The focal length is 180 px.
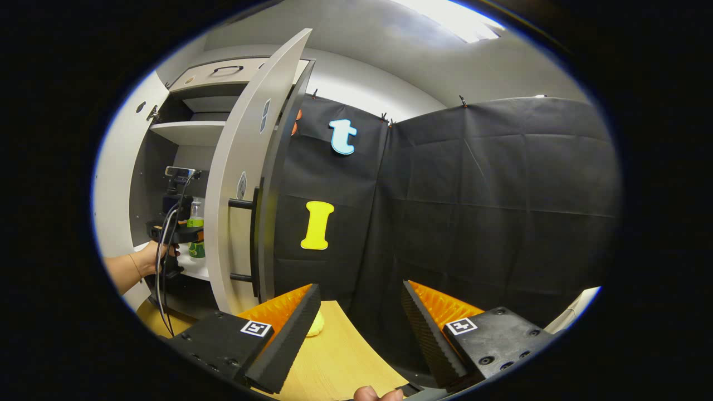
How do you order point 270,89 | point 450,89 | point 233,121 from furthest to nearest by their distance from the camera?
point 450,89 > point 270,89 > point 233,121

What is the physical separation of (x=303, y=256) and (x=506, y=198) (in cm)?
109.2

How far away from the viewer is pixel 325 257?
1048mm

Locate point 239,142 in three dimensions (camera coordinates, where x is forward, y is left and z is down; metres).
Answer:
(0.147, 0.123, -0.075)

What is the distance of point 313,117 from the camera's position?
0.972 m

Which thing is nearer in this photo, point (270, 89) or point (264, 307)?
point (264, 307)

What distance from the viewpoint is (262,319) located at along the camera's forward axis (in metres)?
0.076

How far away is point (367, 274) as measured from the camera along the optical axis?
3.597 feet

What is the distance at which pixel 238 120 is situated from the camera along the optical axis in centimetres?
12.4

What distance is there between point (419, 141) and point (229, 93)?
1.018 metres

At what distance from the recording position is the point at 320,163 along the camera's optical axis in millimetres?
1010

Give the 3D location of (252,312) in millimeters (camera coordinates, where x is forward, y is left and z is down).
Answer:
(81, 68, 79)

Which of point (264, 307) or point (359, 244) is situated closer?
point (264, 307)

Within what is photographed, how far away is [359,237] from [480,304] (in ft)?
2.833

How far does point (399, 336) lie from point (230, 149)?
1.240 metres

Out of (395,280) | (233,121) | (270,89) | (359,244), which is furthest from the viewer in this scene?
(359,244)

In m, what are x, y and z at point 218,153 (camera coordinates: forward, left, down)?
(0.119, 0.125, -0.052)

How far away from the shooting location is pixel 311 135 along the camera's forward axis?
97.1 cm

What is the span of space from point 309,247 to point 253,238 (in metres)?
0.893

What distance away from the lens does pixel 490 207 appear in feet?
1.972

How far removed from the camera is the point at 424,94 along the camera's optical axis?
1.920 metres

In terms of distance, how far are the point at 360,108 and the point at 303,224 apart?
1052mm

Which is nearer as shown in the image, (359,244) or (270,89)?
(270,89)
